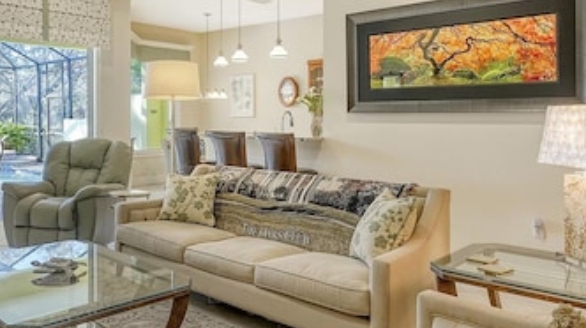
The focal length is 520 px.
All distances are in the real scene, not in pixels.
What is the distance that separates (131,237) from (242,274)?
107cm

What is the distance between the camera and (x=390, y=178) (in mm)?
4587

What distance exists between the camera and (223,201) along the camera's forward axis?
3.79 m

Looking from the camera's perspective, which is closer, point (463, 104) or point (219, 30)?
point (463, 104)

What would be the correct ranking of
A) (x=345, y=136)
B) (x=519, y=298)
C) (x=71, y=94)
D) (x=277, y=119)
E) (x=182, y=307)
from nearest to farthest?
(x=182, y=307) < (x=519, y=298) < (x=345, y=136) < (x=71, y=94) < (x=277, y=119)

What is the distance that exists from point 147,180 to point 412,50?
566 centimetres

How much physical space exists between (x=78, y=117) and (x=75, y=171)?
7.49 ft

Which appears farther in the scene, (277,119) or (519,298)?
(277,119)

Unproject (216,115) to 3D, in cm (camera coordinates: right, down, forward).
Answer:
(-147, -92, 961)

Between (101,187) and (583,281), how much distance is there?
11.0ft

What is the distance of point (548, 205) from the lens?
153 inches

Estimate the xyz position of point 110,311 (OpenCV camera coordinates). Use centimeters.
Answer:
(-75, 60, 211)

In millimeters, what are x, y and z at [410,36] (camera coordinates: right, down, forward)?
(946, -1065, 4374)

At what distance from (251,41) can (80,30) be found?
362 cm

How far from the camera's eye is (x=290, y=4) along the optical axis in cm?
753

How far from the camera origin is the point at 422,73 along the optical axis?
14.3 ft

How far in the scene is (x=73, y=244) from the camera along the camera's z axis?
3.15 m

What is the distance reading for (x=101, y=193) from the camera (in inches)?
166

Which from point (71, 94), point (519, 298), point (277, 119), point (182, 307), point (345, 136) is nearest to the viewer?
point (182, 307)

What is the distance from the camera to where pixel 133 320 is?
10.2ft

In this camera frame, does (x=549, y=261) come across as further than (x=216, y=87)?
No

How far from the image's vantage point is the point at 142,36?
27.8ft

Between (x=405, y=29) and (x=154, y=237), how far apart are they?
2.62 metres
